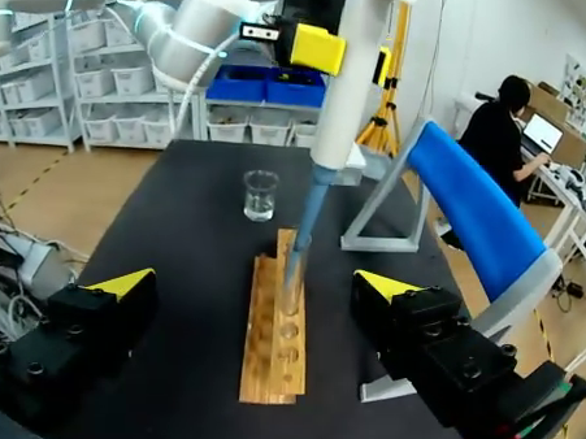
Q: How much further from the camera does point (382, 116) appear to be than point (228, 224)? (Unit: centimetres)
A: 124.9
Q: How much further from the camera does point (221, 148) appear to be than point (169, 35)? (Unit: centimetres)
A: 46.2
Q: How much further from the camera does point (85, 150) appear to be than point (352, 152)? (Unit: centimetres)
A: 132.3
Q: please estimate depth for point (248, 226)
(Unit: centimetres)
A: 53.0
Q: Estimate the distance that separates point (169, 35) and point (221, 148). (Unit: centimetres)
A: 46.6
